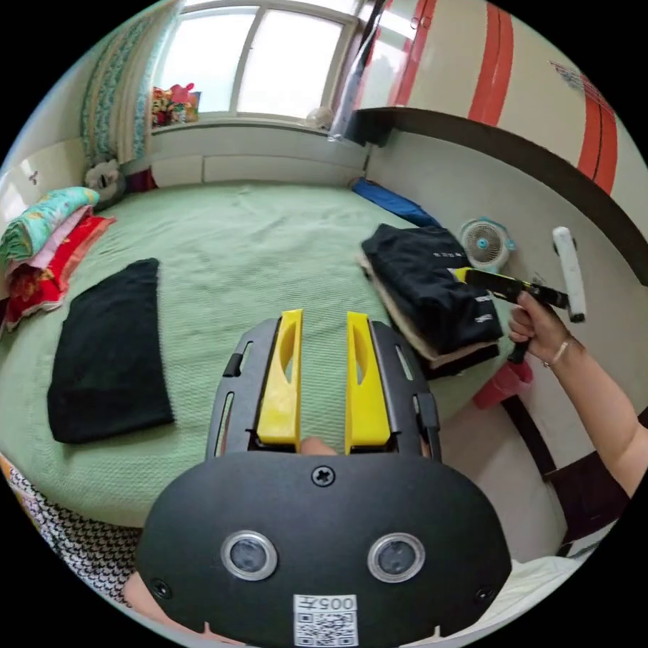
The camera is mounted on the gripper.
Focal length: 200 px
1. Point to the green textured bedspread.
(267, 241)
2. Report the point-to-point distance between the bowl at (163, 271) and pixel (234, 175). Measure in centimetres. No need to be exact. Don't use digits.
Can't see any bowl
3. In terms of distance from the camera, does pixel (364, 219) exceed pixel (359, 181)? Write 1 for yes and 0 for no.
0
